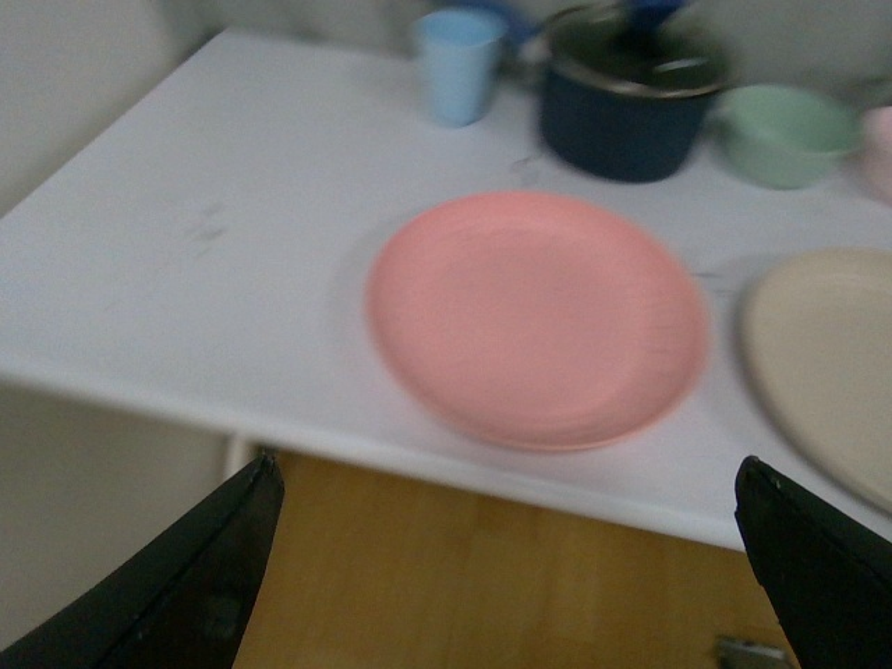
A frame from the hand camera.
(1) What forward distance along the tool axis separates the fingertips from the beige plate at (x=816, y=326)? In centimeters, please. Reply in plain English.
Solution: Projected onto the approach axis, the distance from the fingertips to the beige plate at (x=816, y=326) comes to 28.6 cm.
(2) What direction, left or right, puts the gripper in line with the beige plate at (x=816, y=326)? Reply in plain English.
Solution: With respect to the fingers, the beige plate at (x=816, y=326) is located on the right.
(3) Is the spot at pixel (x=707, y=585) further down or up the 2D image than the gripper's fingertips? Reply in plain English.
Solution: The spot at pixel (x=707, y=585) is further down in the 2D image.
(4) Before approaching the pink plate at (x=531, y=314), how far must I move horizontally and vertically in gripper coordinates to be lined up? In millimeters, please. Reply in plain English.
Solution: To line the gripper up with the pink plate at (x=531, y=314) in its own frame, it should move 56 mm to the right and 121 mm down.
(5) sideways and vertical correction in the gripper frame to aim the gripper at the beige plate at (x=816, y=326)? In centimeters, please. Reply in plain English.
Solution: In the gripper frame, pointing the fingers straight at the beige plate at (x=816, y=326) calls for a shift of 26.9 cm to the right and 12.7 cm down.
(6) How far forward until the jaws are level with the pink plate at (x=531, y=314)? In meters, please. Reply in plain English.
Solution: The axial distance from the jaws to the pink plate at (x=531, y=314) is 0.295 m.
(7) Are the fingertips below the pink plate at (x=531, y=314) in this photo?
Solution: Yes.
